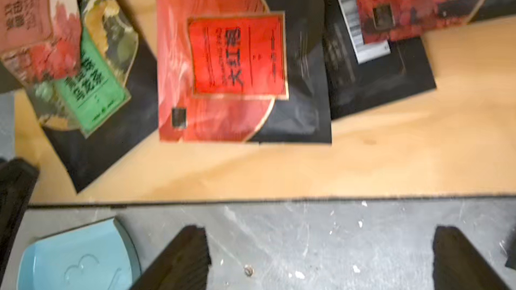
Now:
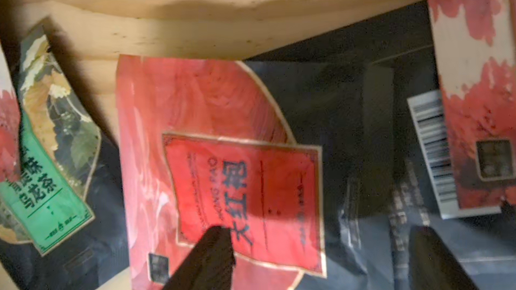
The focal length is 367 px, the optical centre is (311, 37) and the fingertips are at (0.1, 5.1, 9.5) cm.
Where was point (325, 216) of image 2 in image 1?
[287, 56]
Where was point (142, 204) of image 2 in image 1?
[169, 73]
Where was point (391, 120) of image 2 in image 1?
out of view
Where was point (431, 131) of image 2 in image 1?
[348, 6]
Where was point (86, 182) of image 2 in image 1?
[127, 72]
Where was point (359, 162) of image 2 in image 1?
[306, 20]
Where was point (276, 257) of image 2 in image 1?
[258, 90]
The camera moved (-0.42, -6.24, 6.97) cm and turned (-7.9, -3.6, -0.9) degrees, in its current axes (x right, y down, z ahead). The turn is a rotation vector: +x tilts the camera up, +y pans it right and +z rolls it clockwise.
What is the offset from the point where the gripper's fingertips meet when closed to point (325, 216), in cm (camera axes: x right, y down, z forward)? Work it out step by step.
Match in image 1: (287, 56)
Lens distortion: small
Corrected for the turn = (287, 56) rotated by (7.9, 3.6, 0.9) degrees = (310, 5)
Parallax in y = 5 - 216 = -211 px
Pixels from centre = 5 - 37 = -32 px
Depth = (focal length · move down - pixels from centre · move ahead) / parallax = (367 · (-6.24) - (-32) · 6.97) / (-211) = (-2290.08 - (-223.04)) / (-211) = -2067.04 / (-211) = 9.8 cm
Right of the camera ≈ 0.4 cm
Down from the camera ≈ 4.5 cm
Offset = (right, down, depth) - fingertips = (0.4, 4.5, 9.8) - (0.1, 5.1, 9.5) = (0.3, -0.6, 0.3) cm
Is that point where the fingertips would close? maybe
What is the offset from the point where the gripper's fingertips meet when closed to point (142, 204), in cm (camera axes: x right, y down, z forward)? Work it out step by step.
Match in image 1: (169, 73)
Lens distortion: small
Corrected for the turn = (169, 73) rotated by (7.9, 3.6, 0.9) degrees = (195, 20)
Parallax in y = 20 - 204 = -184 px
Pixels from centre = 20 - 37 = -17 px
Depth = (focal length · move down - pixels from centre · move ahead) / parallax = (367 · (-6.24) - (-17) · 6.97) / (-184) = (-2290.08 - (-118.49)) / (-184) = -2171.59 / (-184) = 11.8 cm
Right of the camera ≈ -5.5 cm
Down from the camera ≈ 5.0 cm
Offset = (right, down, depth) - fingertips = (-5.5, 5.0, 11.8) - (0.1, 5.1, 9.5) = (-5.6, -0.1, 2.3) cm
Is that point where the fingertips would close? no
